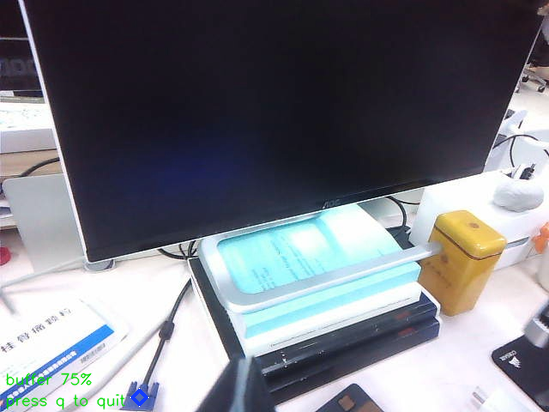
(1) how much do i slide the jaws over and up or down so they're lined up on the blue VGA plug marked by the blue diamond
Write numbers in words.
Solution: Left by fifteen centimetres / down by thirty-one centimetres.
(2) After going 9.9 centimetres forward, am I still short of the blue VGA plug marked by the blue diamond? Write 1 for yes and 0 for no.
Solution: 1
